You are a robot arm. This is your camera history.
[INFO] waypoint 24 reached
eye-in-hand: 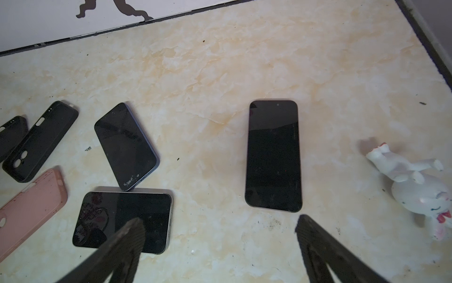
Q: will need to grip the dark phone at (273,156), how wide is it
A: 0.071 m
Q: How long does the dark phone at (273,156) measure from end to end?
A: 0.146 m
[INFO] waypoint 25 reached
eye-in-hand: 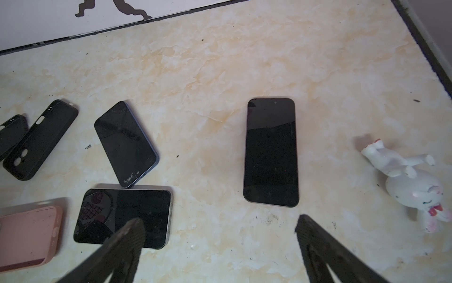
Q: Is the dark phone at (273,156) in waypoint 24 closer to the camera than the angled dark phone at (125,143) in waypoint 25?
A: yes
